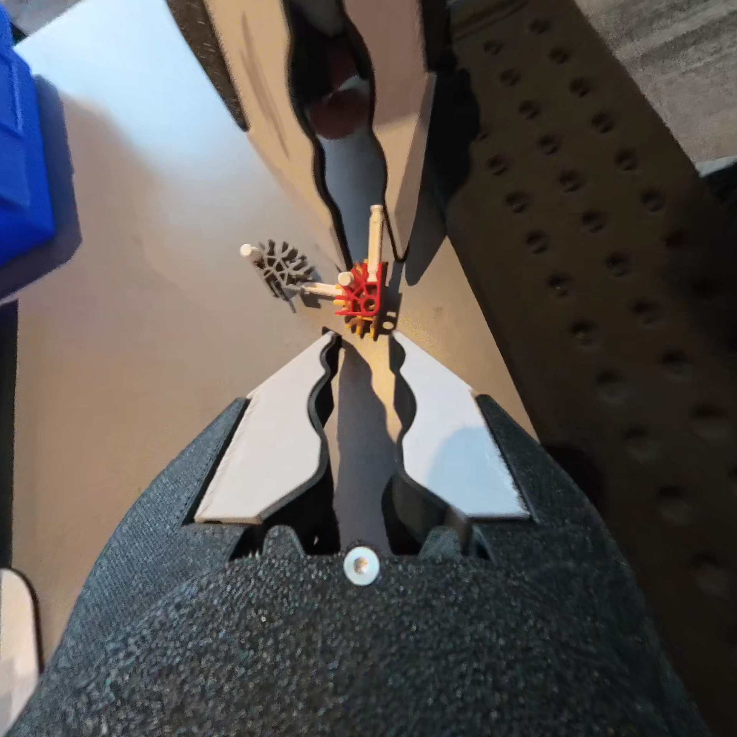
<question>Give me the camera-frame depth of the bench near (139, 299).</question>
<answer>20.5 cm</answer>
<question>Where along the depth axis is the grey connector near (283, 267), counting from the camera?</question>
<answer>15.8 cm</answer>
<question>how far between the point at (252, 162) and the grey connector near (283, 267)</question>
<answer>10.1 cm</answer>
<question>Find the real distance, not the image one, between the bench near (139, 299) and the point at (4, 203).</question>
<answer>10.1 cm</answer>
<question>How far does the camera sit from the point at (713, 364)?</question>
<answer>11.2 cm</answer>
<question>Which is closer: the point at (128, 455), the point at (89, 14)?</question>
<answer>The point at (128, 455)</answer>
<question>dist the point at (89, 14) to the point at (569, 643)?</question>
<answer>49.9 cm</answer>
